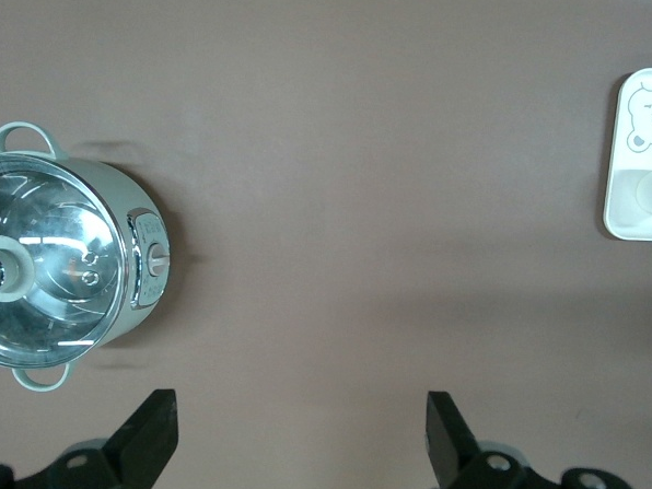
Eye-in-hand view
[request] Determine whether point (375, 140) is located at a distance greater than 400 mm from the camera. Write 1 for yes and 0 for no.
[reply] 1
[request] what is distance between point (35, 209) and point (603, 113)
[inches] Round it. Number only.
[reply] 29
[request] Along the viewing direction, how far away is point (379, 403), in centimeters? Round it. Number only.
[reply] 61
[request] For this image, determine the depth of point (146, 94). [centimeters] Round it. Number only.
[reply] 58
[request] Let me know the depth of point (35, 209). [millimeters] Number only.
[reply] 535
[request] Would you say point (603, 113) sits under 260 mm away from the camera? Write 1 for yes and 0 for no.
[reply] 0
